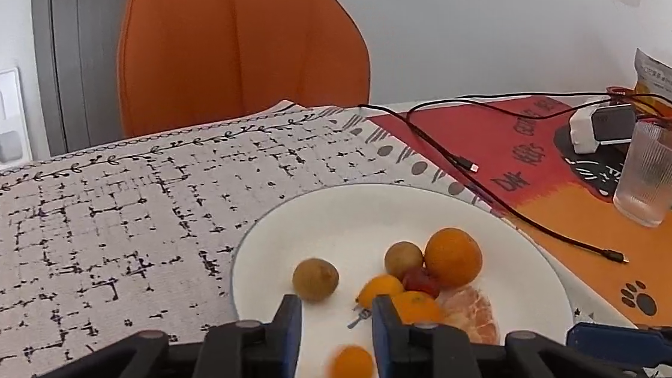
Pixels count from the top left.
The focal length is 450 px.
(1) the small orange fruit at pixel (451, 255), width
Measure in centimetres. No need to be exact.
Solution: 4 cm wide.
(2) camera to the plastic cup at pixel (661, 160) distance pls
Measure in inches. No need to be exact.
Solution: Its depth is about 15 in.
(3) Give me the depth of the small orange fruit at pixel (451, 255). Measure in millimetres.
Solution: I'd estimate 282 mm.
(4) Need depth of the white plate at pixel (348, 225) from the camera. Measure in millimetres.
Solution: Somewhere near 319 mm.
